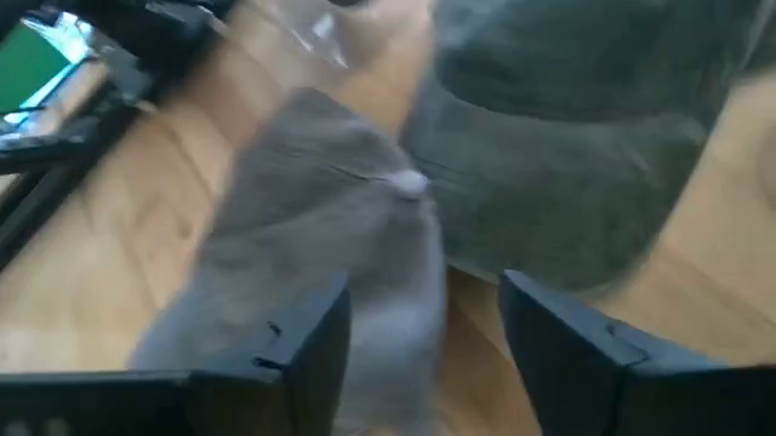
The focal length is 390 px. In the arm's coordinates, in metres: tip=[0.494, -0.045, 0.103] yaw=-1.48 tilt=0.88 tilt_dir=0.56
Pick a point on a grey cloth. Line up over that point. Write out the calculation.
Grey cloth: pixel (327, 210)
Spot straight below the gripper: (515, 325)
Offset right in the picture ≈ -0.068 m
Offset up in the picture ≈ 0.051 m
Picture right, in the arm's axes = (cos(yaw), sin(yaw)) = (cos(-1.48), sin(-1.48)) = (0.091, -0.996)
Picture up, in the arm's axes = (-sin(yaw), cos(yaw)) = (0.996, 0.091)
Move = offset right × picture right + offset up × picture up = -0.068 × (0.091, -0.996) + 0.051 × (0.996, 0.091) = (0.045, 0.072) m
Goal = tip + move = (0.494, -0.045) + (0.045, 0.072) = (0.539, 0.027) m
Distance to move = √(0.045² + 0.072²) = 0.085 m
Lined up already (within 0.02 m)? 0.085 ≥ 0.02, so no
